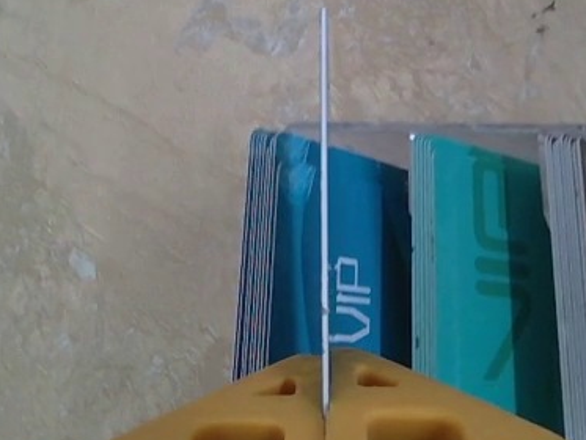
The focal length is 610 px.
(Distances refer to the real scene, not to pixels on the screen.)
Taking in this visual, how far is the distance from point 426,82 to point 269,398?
168 millimetres

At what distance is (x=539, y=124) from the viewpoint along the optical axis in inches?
8.05

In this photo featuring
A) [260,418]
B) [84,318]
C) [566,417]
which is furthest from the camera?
[84,318]

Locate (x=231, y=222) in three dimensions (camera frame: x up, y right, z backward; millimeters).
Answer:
(-1, -23, -232)

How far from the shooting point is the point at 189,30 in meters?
0.257

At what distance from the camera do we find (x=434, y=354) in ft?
0.476

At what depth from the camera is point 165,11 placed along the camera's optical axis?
0.862 feet

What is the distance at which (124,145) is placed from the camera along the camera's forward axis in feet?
0.834

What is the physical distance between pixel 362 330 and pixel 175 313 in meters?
0.098

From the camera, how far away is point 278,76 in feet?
0.785

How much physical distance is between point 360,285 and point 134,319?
0.369ft

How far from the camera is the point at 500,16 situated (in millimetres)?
217

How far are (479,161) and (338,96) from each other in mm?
83

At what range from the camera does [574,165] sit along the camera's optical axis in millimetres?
147

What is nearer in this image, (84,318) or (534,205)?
(534,205)

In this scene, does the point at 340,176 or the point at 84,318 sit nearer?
the point at 340,176

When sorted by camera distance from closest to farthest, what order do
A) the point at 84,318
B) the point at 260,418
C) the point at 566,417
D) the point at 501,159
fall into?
the point at 260,418, the point at 566,417, the point at 501,159, the point at 84,318

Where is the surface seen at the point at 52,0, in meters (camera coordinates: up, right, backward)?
(0.104, -0.114, -0.284)

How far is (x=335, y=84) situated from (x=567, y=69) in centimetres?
8.4

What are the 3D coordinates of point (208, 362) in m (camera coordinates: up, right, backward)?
(-0.050, -0.030, -0.224)

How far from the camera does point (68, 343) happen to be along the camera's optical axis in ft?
0.795

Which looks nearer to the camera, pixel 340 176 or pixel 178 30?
pixel 340 176
